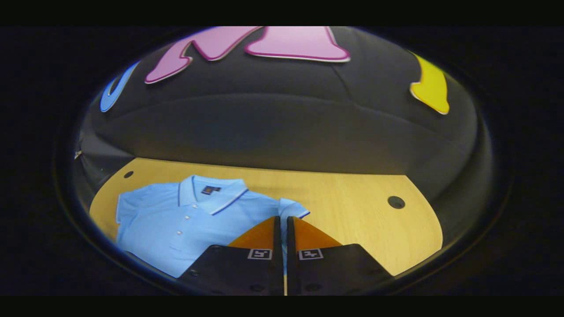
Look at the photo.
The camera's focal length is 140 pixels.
| pixel x=224, y=137 depth value (mm) | 306 |
| dist pixel x=274, y=127 to pixel x=301, y=93 (mm) | 99 |
| pixel x=226, y=133 rearward offset from pixel x=301, y=93 (mm) | 74 |
| pixel x=274, y=127 observed depth (mm) | 285 |
| viewer distance to pixel x=350, y=85 (mm) | 201 |
